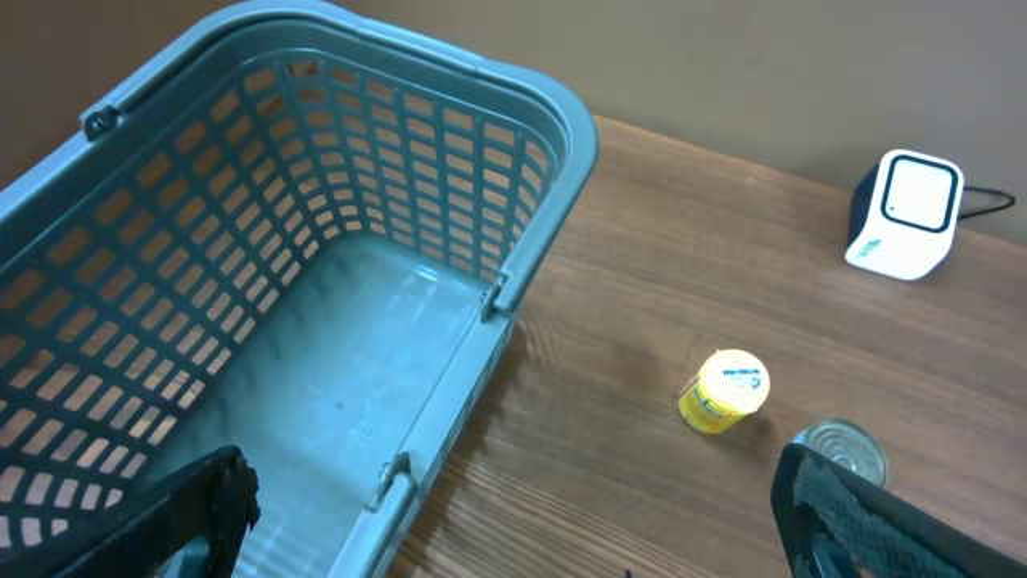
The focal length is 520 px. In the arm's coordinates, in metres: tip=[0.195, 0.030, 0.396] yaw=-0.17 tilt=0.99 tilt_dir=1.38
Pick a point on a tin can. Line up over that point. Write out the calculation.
Tin can: at (726, 390)
Where the gripper would land: (498, 573)
Gap right in the image ~ 0.192 m
Gap up in the image ~ 0.134 m
Image right, in the arm's axes = (cos(yaw), sin(yaw)) = (cos(-0.17), sin(-0.17)) = (0.986, -0.169)
Image up, in the arm's axes = (-sin(yaw), cos(yaw)) = (0.169, 0.986)
Move = gap right * image right + gap up * image up = 0.192 * (0.986, -0.169) + 0.134 * (0.169, 0.986) = (0.212, 0.100) m
New position = tip + move = (0.195, 0.030) + (0.212, 0.100) = (0.407, 0.130) m
Length of the move = sqrt(0.212**2 + 0.100**2) = 0.234 m
Lined up before moving (within 0.02 m)? 0.234 >= 0.02, so no
